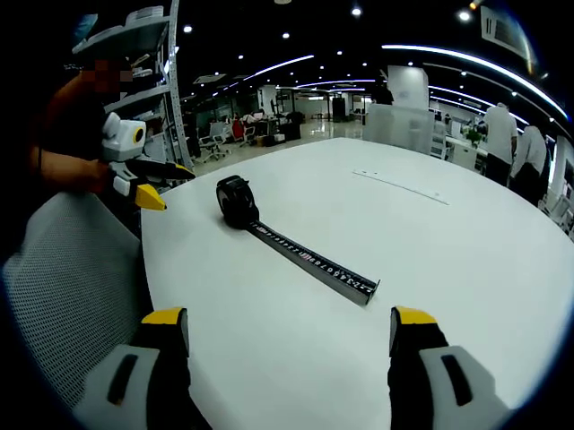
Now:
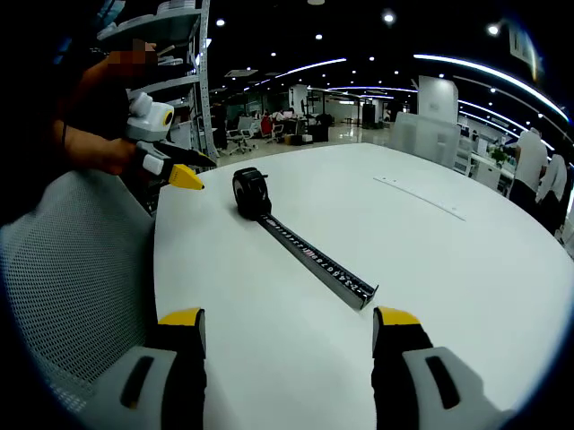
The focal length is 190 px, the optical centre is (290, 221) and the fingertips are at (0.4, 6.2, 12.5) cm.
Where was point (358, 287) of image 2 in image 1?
[360, 283]
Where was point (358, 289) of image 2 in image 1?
[361, 286]
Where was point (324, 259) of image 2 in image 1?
[322, 261]
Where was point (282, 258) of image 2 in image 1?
[277, 263]
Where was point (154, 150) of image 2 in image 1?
[124, 170]
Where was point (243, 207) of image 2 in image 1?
[230, 216]
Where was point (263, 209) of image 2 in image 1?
[251, 216]
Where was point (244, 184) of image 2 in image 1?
[229, 194]
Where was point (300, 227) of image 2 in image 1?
[291, 230]
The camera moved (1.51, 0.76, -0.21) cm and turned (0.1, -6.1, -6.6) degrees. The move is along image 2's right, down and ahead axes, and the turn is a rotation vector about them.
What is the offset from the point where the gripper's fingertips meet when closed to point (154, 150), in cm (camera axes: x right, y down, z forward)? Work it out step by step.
Same point in image 1: (124, 170)
Lens distortion: too large to triangulate
Estimated depth ≈ 20.6 cm
Right of the camera ≈ -19.4 cm
Down from the camera ≈ -10.2 cm
Offset = (right, down, depth) - fingertips = (-19.4, -10.2, 20.6) - (0.4, 6.2, 12.5) = (-19.8, -16.4, 8.1) cm
Between the fingers? no
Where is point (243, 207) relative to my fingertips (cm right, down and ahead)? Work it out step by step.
Same point in image 1: (230, 216)
Lens distortion: small
Without the rotation = (230, 216) rotated by (-0.1, 6.1, 6.6) degrees = (252, 211)
Disparity in x = 252 - 243 = 9 px, too small to triangulate
Estimated depth ≈ 35.1 cm
Right of the camera ≈ -8.9 cm
Down from the camera ≈ -2.6 cm
Offset = (right, down, depth) - fingertips = (-8.9, -2.6, 35.1) - (0.4, 6.2, 12.5) = (-9.3, -8.8, 22.6) cm
Between the fingers? no
